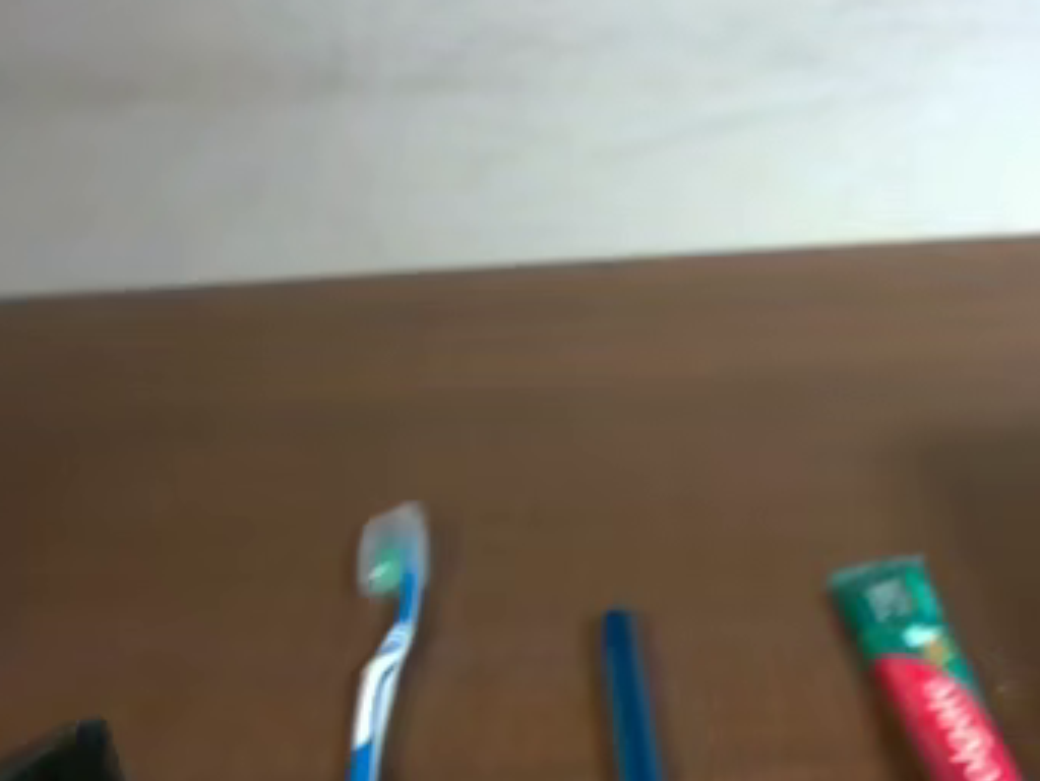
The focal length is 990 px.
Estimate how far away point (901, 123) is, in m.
0.59
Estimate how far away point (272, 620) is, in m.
0.37
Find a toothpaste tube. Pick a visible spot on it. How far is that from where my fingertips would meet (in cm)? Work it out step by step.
Where the fingertips would meet: at (608, 767), depth ≈ 9.5 cm
Toothpaste tube: at (889, 599), depth ≈ 34.0 cm
Ahead = object depth - fingertip depth = 34.0 - 9.5 = 24.5 cm
Right of the fingertips ≈ 9.4 cm
Down from the fingertips ≈ 2.9 cm
Distance = sqrt(ahead^2 + right^2 + down^2) = sqrt(24.5^2 + 9.4^2 + 2.9^2) = 26.4 cm
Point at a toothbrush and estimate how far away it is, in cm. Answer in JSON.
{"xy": [391, 553], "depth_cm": 38.3}
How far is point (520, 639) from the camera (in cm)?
35.2
